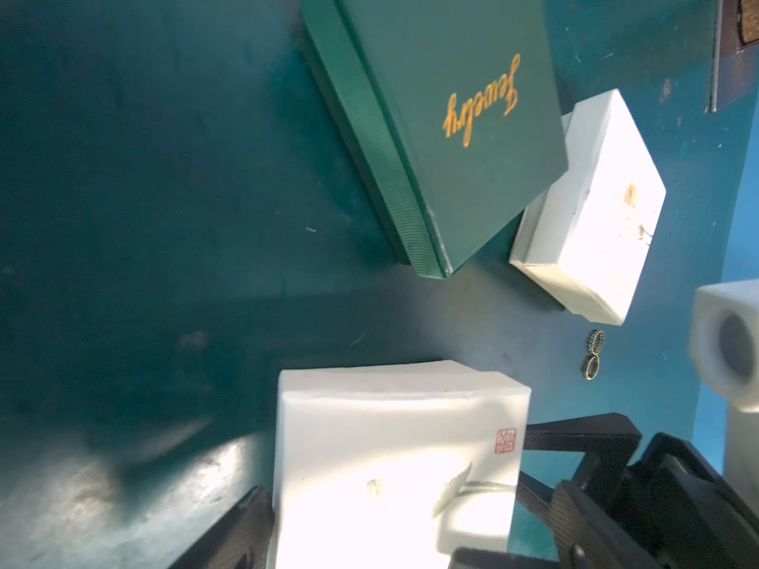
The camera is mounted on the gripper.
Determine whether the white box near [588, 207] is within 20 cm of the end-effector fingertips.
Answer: yes
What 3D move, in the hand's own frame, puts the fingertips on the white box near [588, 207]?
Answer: right 8.4 cm / up 5.7 cm / forward 9.3 cm
